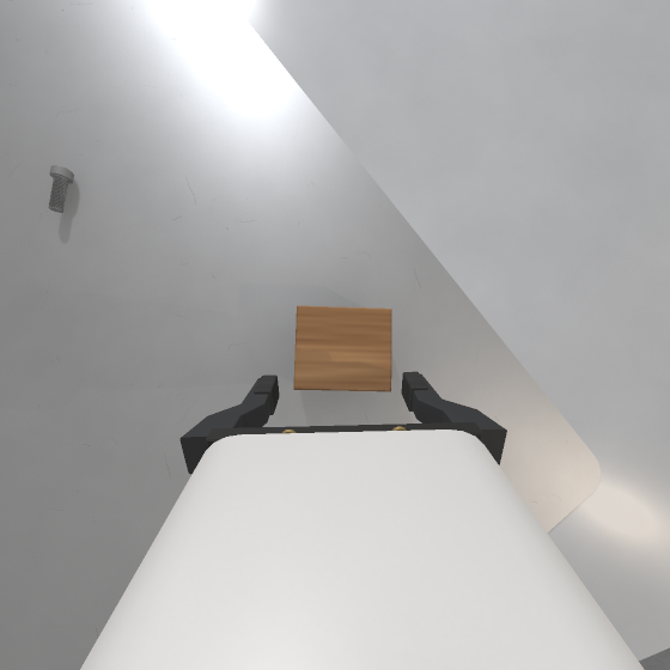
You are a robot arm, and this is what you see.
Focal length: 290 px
The depth at the bolt seen at x=59, y=187 is 15.3 centimetres.
The depth at the block seen at x=342, y=348 is 13.0 centimetres.
The depth at the spot at x=365, y=208 is 16.5 centimetres.
The depth at the spot at x=108, y=145 is 16.3 centimetres.
The depth at the spot at x=182, y=144 is 16.5 centimetres.
The depth at the spot at x=328, y=218 is 16.4 centimetres.
